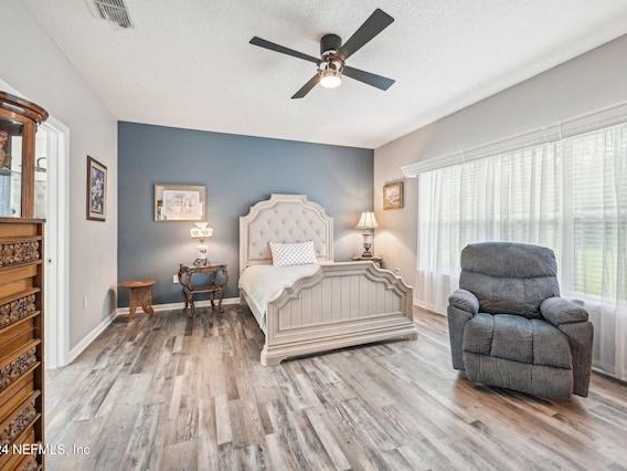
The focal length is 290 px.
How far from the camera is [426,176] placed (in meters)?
4.21

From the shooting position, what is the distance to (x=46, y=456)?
5.13ft

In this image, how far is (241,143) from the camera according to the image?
4653 mm

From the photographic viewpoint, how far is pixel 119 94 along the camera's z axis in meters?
3.30

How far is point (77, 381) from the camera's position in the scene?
230 centimetres

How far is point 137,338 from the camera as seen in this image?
10.5 ft

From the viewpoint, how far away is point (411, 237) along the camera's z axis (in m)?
4.52

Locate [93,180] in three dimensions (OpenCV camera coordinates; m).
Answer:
(-2.34, -0.58, 3.19)

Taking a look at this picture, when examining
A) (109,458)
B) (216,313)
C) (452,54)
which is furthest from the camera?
(216,313)

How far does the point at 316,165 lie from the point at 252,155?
1.10 m

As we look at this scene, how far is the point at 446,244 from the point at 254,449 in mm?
3269

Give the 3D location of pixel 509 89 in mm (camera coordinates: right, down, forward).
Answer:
(2047, -1528, 3011)

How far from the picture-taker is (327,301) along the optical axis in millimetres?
2831

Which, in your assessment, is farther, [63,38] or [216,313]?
[216,313]

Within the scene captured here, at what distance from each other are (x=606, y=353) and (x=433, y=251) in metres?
2.02

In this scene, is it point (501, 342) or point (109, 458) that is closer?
point (109, 458)

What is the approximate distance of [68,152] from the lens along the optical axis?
2.65m

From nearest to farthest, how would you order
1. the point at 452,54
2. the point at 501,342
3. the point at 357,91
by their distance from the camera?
the point at 501,342
the point at 452,54
the point at 357,91

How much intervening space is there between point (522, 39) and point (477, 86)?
30.8 inches

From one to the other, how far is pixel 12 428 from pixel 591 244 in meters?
3.78

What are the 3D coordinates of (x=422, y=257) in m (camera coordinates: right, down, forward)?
(1.61, 0.32, 4.30)

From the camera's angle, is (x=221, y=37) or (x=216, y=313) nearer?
(x=221, y=37)

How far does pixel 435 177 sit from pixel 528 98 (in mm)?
1385
